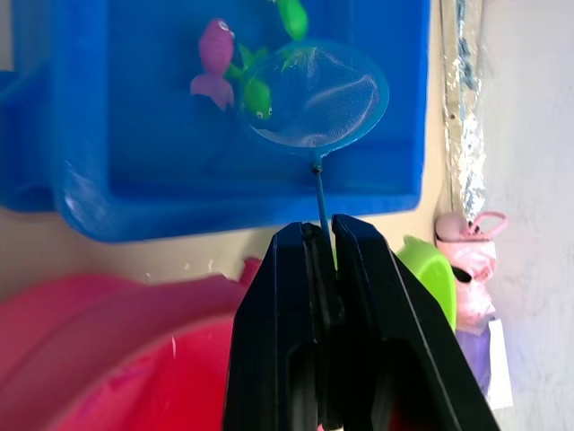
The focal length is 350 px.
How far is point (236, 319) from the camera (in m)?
0.062
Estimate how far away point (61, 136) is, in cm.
7.6
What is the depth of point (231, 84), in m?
0.177
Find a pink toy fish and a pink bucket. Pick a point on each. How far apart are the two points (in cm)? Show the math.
Pink toy fish: pixel (216, 42), depth: about 16.7 cm
Pink bucket: pixel (108, 354), depth: about 7.0 cm
Gap in the image plane: about 10.9 cm
Depth gap = 16.7 - 7.0 = 9.7 cm
Total distance = sqrt(gap in the image plane^2 + depth gap^2) = sqrt(10.9^2 + 9.7^2) = 14.6 cm
